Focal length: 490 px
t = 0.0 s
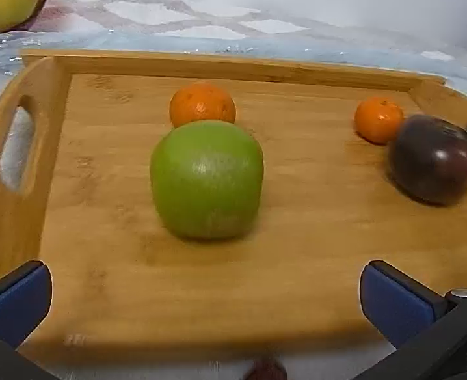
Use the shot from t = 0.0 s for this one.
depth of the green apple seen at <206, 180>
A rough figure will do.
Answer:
About 9 inches.
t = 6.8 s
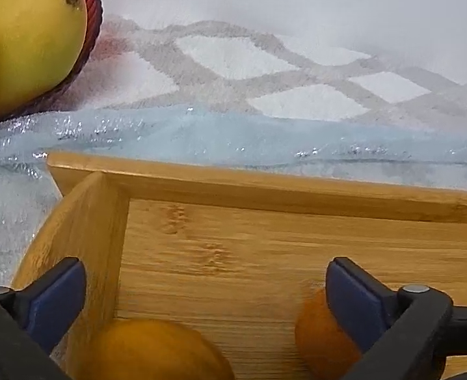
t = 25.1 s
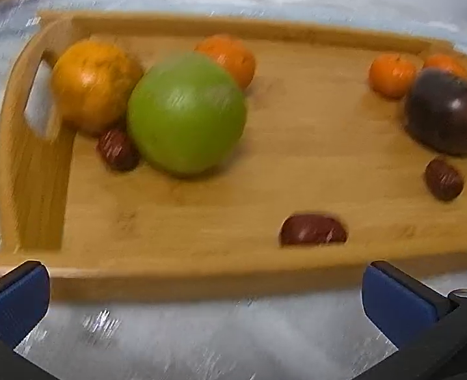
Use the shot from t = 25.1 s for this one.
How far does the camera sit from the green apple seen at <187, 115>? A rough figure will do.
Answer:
About 9 inches.
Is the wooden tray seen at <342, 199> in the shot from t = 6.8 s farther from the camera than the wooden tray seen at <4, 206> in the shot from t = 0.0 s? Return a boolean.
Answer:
True
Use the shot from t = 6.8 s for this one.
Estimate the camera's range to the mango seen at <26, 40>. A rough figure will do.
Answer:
About 10 inches.
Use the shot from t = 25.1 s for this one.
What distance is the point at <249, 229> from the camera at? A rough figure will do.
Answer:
About 9 inches.
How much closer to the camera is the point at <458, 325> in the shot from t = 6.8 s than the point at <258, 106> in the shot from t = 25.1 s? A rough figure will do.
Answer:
9 inches.
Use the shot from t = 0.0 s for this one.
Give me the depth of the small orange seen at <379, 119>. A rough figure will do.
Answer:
About 13 inches.
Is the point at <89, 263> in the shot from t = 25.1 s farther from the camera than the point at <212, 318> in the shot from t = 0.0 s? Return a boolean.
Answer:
False
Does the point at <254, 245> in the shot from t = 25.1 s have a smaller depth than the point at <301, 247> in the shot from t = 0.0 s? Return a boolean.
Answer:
True
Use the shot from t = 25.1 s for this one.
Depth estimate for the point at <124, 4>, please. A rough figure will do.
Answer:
About 16 inches.
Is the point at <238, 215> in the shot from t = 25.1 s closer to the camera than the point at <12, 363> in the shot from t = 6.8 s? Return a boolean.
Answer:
False
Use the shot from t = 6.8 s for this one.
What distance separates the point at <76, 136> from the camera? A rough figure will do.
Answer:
About 10 inches.
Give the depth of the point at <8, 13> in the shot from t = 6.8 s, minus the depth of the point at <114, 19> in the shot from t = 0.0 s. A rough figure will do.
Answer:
-11 inches.
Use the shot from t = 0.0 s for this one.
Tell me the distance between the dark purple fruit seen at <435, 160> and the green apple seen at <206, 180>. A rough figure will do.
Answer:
About 6 inches.
